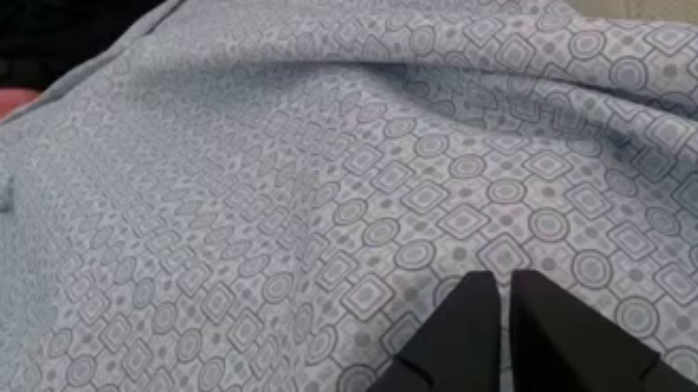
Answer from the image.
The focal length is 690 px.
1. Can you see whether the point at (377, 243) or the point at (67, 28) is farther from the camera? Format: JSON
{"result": "point at (67, 28)"}
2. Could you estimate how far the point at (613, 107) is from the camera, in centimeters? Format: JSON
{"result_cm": 13}
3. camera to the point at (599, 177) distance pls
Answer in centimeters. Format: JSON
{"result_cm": 13}
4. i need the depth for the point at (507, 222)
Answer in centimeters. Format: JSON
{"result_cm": 13}
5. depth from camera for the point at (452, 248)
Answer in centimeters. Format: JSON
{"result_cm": 13}
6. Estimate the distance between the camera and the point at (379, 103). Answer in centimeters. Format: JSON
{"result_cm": 17}
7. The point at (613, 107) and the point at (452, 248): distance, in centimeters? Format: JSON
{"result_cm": 4}
